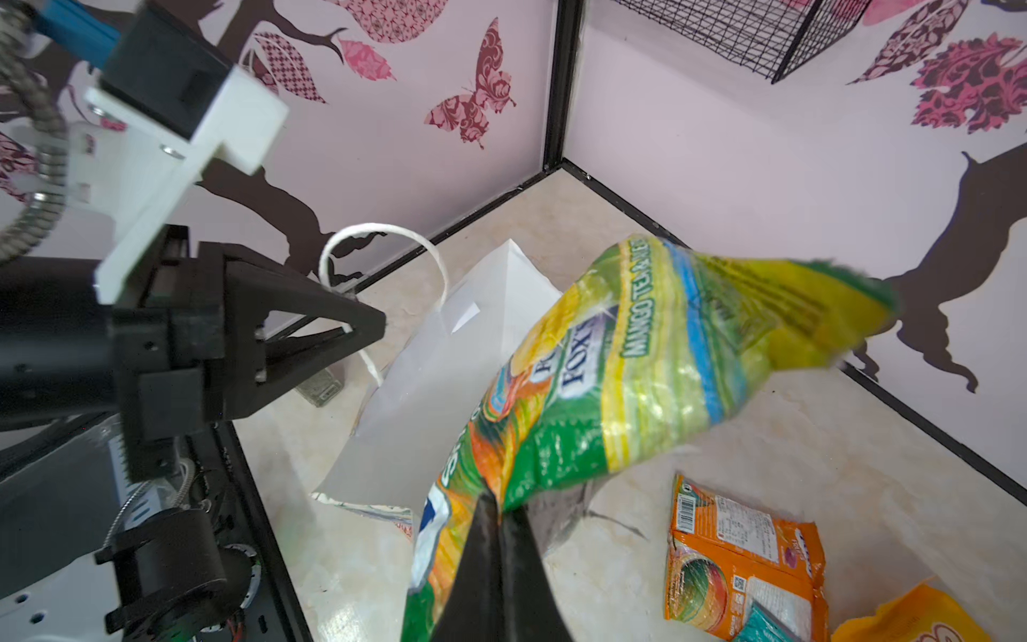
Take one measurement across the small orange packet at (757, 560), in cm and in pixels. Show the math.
Physical span ≈ 15.8 cm
Endpoints: (668, 554), (824, 566)
Span in pixels = √((824 - 668)² + (566 - 554)²) = 156 px
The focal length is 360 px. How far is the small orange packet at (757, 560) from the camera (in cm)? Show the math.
Distance = focal length × physical span / span in pixels = 360 × 15.8 / 156 = 36.5 cm
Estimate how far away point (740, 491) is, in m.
0.43
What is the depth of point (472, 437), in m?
0.10
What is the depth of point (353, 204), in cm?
57.7
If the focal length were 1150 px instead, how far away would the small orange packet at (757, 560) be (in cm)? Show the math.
Distance = focal length × physical span / span in pixels = 1150 × 15.8 / 156 = 116.5 cm
